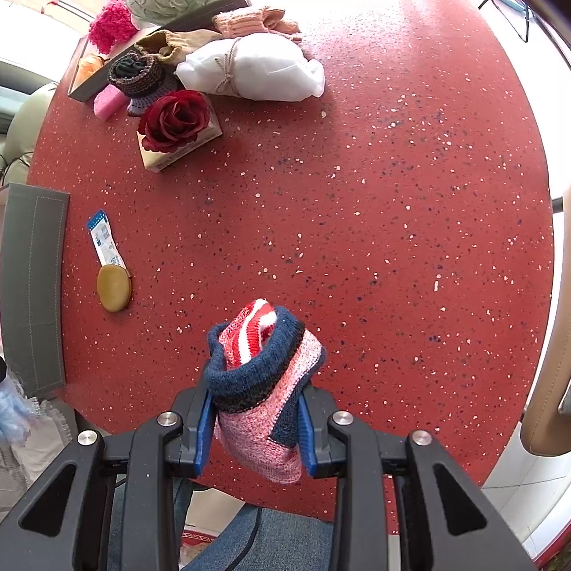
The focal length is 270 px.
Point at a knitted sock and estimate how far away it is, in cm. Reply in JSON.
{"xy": [264, 355], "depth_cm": 8.8}
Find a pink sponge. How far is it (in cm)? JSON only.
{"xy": [110, 98], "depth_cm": 22.9}
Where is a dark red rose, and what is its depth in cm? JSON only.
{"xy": [174, 120], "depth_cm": 15.8}
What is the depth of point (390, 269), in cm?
17.0
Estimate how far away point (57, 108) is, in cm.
31.1
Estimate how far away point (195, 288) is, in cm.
22.6
